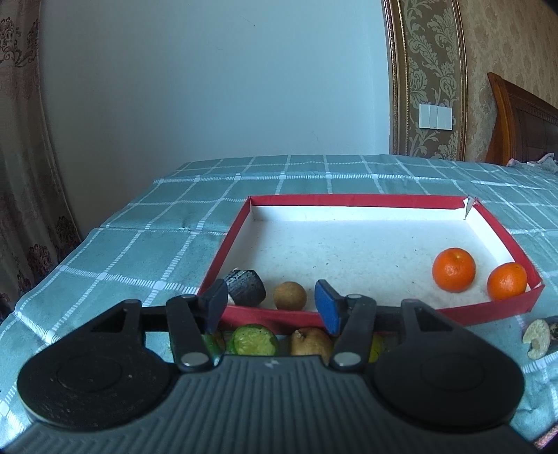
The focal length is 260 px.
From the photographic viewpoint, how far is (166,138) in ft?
2.569

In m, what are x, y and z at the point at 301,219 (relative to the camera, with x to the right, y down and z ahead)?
(0.039, -0.002, 0.333)

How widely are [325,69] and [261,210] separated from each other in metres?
0.639

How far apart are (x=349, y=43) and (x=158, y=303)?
0.882m

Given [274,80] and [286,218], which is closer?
[286,218]

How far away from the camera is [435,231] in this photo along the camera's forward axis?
283 millimetres

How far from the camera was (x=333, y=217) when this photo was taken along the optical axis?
32.7 cm

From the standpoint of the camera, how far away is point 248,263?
265mm

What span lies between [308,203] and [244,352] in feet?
0.728

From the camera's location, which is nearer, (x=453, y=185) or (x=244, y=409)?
(x=244, y=409)

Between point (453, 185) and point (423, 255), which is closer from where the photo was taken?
point (423, 255)

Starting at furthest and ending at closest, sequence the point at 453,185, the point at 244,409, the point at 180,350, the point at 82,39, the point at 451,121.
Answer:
the point at 451,121 > the point at 82,39 > the point at 453,185 > the point at 180,350 > the point at 244,409

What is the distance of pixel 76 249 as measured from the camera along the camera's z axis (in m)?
0.319

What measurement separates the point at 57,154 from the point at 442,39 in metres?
1.509

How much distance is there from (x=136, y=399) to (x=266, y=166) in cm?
56.0

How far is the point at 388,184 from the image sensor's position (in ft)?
1.443

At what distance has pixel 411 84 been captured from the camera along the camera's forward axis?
2.304 ft

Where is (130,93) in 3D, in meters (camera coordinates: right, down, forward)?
(-0.464, -0.421, 0.694)

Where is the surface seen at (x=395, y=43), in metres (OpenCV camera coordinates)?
(0.404, -0.577, 0.628)

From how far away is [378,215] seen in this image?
317mm

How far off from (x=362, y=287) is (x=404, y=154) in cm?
76.0

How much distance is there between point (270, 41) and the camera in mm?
674

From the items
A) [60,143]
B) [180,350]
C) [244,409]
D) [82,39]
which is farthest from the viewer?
[60,143]
